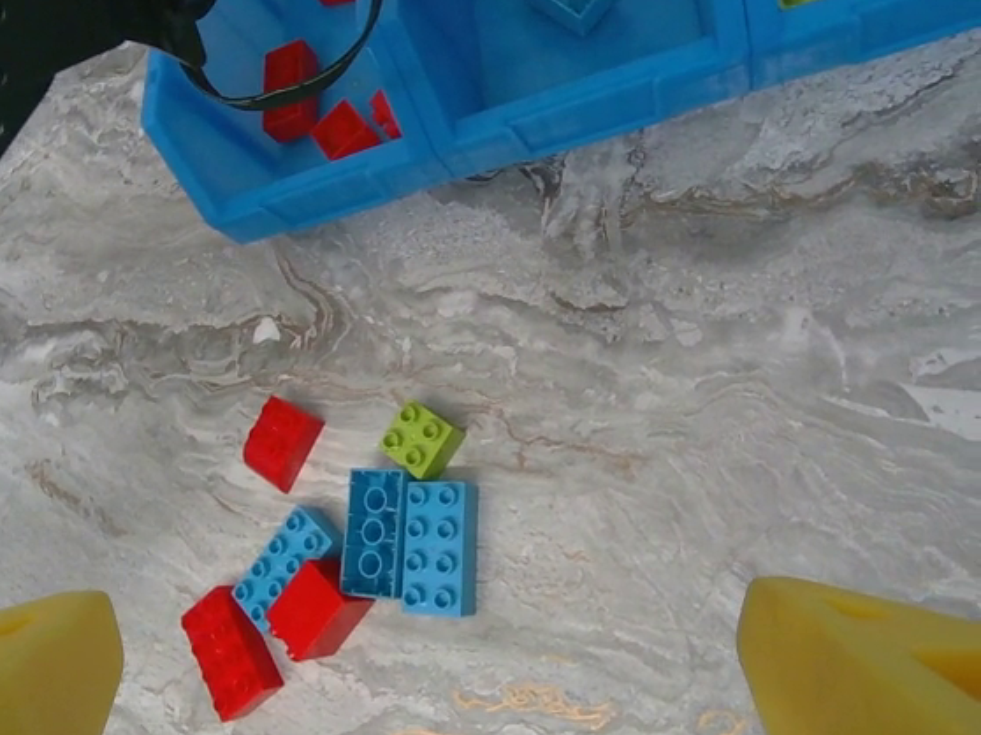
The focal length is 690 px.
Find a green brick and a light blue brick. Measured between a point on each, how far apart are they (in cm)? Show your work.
Green brick: at (421, 440), depth ≈ 35.4 cm
Light blue brick: at (440, 542), depth ≈ 33.5 cm
Offset across the image ≈ 4.8 cm
Depth offset = 35.4 - 33.5 = 1.9 cm
Straight-line distance = sqrt(offset across the image^2 + depth offset^2) = sqrt(4.8^2 + 1.9^2) = 5.2 cm
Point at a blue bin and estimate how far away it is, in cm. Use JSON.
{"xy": [923, 4], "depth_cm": 28.0}
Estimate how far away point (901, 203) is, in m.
0.304
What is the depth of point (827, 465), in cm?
28.9
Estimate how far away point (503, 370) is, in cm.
36.6
